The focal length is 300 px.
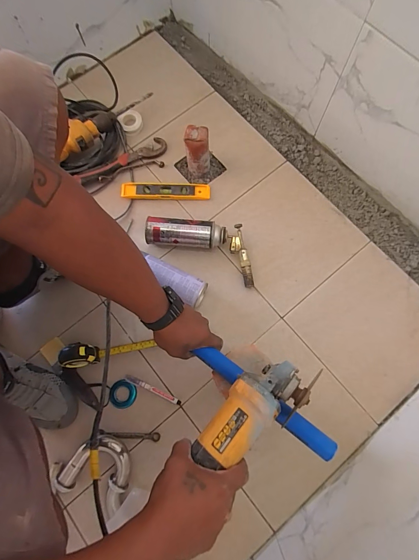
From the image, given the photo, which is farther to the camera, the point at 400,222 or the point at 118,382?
the point at 400,222

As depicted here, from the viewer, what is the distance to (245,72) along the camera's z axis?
0.86m

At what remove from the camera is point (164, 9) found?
91.3 cm

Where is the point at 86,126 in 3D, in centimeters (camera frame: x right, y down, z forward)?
(-31.3, -39.1, 76.9)

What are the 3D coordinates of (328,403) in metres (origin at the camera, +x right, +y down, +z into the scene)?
(0.260, 0.269, 0.663)

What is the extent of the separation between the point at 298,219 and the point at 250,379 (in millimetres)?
476

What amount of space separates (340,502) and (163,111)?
1.02 m

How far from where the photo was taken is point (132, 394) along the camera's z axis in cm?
67.6

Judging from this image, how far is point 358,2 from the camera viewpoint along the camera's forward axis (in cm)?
51.5

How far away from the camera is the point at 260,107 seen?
0.89m

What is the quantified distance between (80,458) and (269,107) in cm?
99.3

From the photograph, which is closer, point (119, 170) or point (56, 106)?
point (56, 106)

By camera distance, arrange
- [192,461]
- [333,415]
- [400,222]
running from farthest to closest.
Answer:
1. [400,222]
2. [333,415]
3. [192,461]

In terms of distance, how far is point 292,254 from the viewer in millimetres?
748

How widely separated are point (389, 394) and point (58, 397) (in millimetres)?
705

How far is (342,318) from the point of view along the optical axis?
2.307 feet

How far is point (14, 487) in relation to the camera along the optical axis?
345 mm

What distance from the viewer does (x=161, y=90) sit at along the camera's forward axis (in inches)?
35.81

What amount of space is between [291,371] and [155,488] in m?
0.23

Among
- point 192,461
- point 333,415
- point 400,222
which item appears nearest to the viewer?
point 192,461

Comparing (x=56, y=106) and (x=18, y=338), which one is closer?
(x=56, y=106)

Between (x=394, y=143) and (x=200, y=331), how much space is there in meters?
0.57

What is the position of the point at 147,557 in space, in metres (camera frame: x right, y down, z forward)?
(-0.060, 0.268, 0.293)
